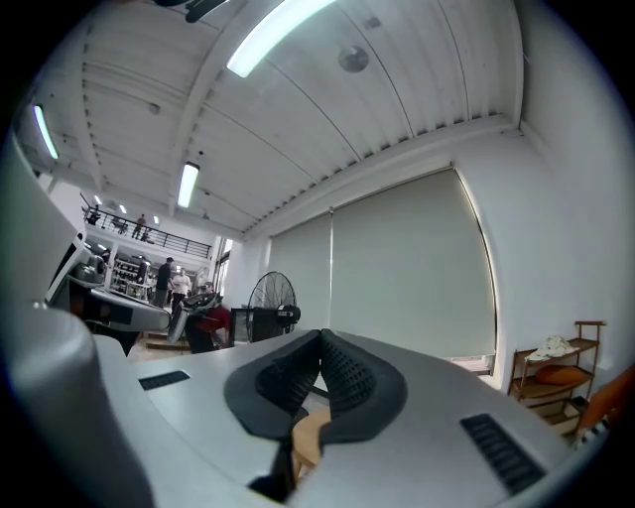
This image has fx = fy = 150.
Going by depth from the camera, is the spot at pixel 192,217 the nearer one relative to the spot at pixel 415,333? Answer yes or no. no
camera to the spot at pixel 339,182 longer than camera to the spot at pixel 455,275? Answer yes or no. yes
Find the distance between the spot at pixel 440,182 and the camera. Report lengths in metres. 1.51 m
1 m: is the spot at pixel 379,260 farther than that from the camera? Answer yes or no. yes
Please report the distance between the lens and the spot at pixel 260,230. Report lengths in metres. 3.80 m
